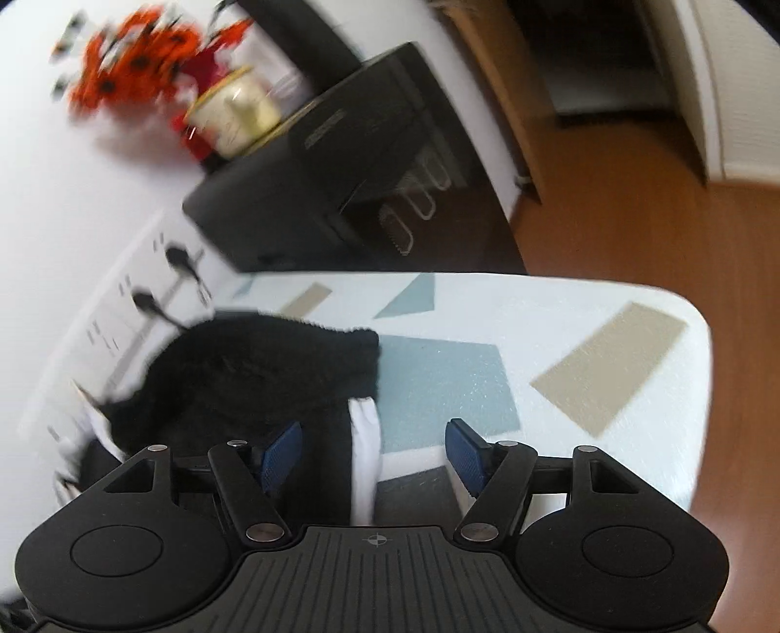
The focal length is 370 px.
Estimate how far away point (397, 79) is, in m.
0.368
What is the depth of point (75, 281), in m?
0.376
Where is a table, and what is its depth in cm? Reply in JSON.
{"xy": [609, 351], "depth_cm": 15.2}
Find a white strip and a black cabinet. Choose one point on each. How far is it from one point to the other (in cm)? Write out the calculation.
White strip: pixel (366, 453), depth: about 18.0 cm
Black cabinet: pixel (351, 185), depth: about 33.6 cm
Gap across the image: about 20.9 cm
Depth gap = 33.6 - 18.0 = 15.6 cm
Straight-line distance = sqrt(gap across the image^2 + depth gap^2) = sqrt(20.9^2 + 15.6^2) = 26.1 cm
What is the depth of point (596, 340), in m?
0.159
